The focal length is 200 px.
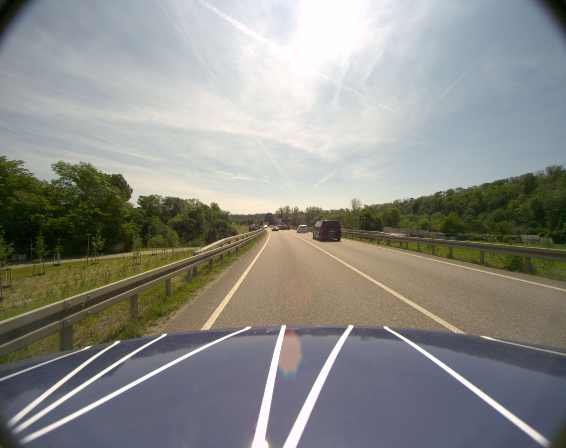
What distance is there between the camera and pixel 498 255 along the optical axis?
661 centimetres

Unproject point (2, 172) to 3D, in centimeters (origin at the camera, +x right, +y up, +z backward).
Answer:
(-4550, 869, -3210)

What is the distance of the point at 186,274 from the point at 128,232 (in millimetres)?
54744

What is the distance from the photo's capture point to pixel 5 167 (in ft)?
101

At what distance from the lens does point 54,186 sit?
3769 centimetres

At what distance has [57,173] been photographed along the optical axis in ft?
144

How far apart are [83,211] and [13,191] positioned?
880cm

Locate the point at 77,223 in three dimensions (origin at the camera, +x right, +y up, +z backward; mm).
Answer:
(-42049, 628, -40400)

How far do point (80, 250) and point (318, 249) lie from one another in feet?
170

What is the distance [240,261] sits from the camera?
372 inches

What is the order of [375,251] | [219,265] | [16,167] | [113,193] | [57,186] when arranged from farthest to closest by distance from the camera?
1. [113,193]
2. [57,186]
3. [16,167]
4. [375,251]
5. [219,265]

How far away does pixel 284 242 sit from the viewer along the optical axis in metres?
18.0

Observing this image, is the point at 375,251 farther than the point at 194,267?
Yes

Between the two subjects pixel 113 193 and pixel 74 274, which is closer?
pixel 74 274

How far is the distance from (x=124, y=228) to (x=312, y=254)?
5322 cm

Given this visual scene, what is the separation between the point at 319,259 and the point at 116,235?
5443 cm

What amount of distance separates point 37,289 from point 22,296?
1.59 metres

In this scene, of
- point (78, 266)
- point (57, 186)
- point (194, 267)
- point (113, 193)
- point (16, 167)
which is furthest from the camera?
point (113, 193)

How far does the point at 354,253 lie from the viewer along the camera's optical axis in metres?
11.1

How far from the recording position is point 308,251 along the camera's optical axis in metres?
12.4

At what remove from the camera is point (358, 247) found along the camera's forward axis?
45.0 feet

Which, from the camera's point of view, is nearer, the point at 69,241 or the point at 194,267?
the point at 194,267

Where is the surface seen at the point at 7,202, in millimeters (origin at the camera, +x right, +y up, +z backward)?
(-44373, 3718, -31836)
